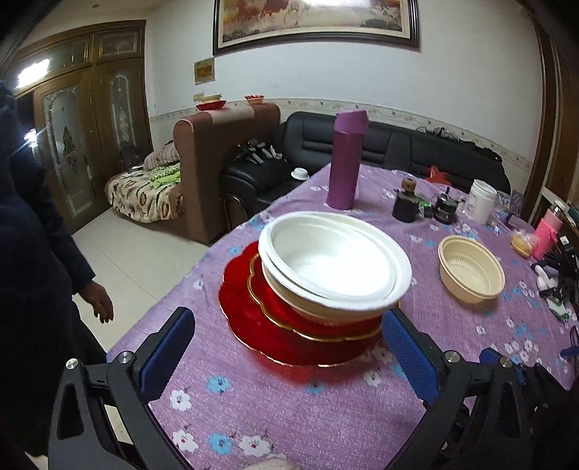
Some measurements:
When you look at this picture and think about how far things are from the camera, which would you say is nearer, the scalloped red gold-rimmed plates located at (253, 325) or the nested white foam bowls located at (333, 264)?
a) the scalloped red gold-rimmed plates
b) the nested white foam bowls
a
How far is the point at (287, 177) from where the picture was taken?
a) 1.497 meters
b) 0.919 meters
a
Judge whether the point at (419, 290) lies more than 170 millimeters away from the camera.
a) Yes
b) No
a
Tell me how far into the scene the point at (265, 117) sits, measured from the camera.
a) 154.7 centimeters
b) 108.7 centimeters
a
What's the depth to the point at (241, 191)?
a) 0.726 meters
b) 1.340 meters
b
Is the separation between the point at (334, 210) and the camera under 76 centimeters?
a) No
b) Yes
b
